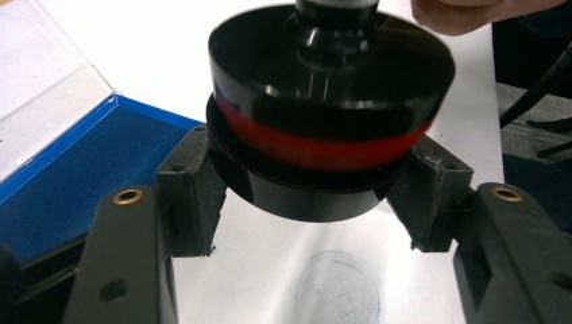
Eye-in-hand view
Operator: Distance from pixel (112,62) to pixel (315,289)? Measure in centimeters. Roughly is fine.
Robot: 25 centimeters
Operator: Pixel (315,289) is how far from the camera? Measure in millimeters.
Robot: 138 millimeters
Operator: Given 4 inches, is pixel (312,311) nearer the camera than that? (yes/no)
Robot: no
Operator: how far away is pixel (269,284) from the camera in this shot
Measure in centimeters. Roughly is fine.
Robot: 14 centimeters
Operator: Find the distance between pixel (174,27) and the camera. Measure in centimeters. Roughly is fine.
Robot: 29 centimeters
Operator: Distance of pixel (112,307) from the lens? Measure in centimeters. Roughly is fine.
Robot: 5 centimeters
